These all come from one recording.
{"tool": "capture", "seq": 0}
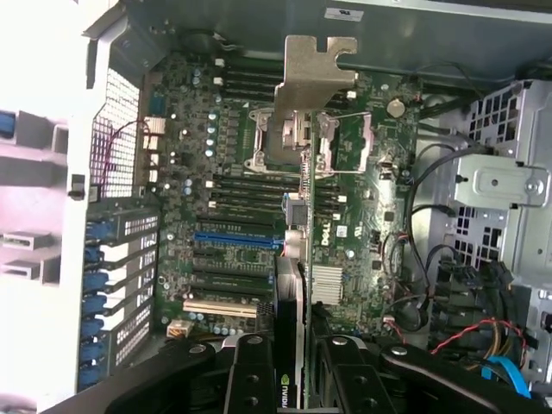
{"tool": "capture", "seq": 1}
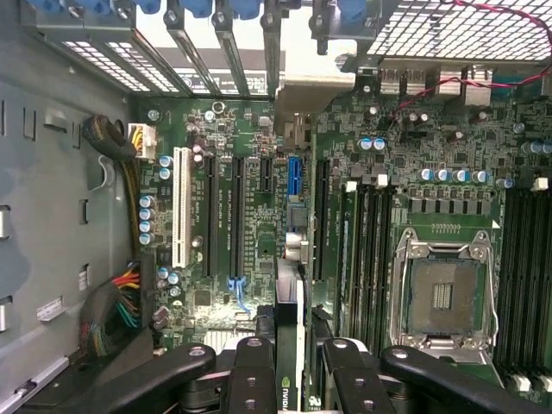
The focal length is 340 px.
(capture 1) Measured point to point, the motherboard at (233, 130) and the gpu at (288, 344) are 168 millimeters apart.
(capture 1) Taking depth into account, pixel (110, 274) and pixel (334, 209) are 163 millimeters apart.
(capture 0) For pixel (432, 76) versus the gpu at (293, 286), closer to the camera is the gpu at (293, 286).
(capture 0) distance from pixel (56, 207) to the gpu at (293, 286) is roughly 384 millimeters
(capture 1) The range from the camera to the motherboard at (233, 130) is 250 millimeters.
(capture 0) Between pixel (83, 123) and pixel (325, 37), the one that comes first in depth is pixel (83, 123).
